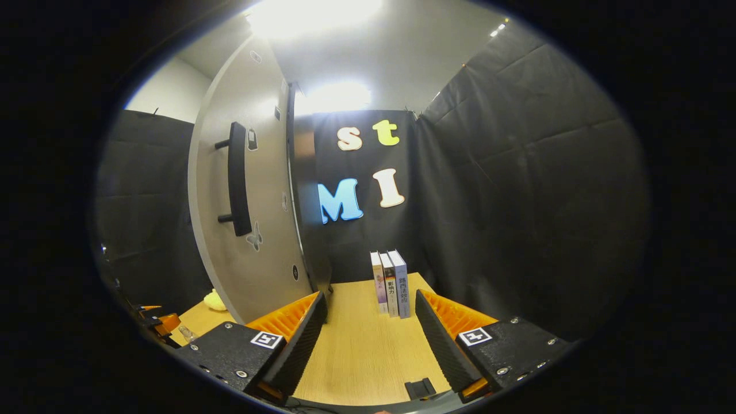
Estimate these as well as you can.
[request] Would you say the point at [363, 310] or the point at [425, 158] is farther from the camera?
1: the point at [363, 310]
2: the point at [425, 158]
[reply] 2
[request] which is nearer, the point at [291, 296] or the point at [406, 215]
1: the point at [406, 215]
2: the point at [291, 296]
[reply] 2
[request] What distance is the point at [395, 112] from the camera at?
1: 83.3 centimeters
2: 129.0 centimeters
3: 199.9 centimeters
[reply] 2
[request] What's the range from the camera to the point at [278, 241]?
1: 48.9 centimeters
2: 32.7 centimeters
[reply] 2
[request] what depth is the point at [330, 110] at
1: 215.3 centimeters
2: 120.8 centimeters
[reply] 2
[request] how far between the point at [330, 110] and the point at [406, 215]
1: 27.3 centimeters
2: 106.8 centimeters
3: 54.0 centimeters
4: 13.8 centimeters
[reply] 2
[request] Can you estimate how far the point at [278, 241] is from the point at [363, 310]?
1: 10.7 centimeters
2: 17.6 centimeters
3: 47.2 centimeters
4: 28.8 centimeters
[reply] 3
